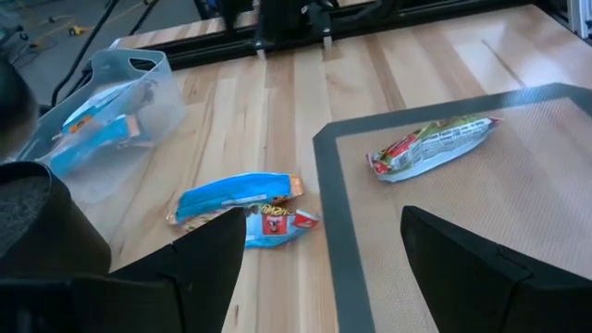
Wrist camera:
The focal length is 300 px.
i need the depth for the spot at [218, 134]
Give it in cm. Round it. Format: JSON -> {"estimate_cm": 38}
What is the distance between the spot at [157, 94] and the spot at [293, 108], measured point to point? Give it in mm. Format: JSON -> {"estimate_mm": 169}
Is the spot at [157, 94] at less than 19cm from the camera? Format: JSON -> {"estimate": false}
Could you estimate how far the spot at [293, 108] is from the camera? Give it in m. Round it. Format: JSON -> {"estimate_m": 0.38}
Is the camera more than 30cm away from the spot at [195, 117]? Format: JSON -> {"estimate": true}
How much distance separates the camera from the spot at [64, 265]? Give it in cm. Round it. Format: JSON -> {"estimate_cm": 23}
